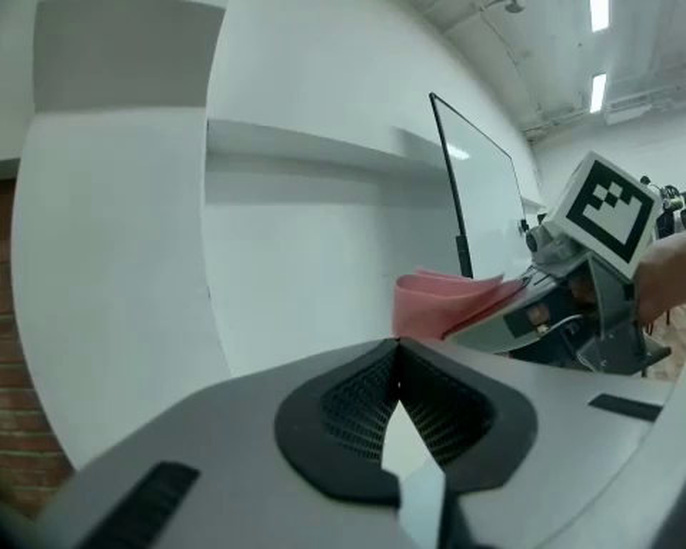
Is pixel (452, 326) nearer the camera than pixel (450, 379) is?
No.

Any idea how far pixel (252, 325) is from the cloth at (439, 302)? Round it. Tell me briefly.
distance from pixel (252, 325) to the cloth at (439, 302) is roughly 55 centimeters

